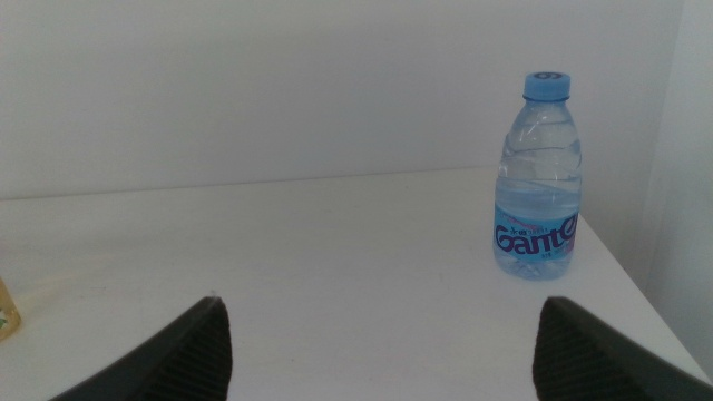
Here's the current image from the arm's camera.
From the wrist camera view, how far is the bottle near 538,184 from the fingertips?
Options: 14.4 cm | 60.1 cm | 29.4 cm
29.4 cm

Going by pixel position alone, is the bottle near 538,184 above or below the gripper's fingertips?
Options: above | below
above

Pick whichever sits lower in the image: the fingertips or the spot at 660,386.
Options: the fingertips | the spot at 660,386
the spot at 660,386

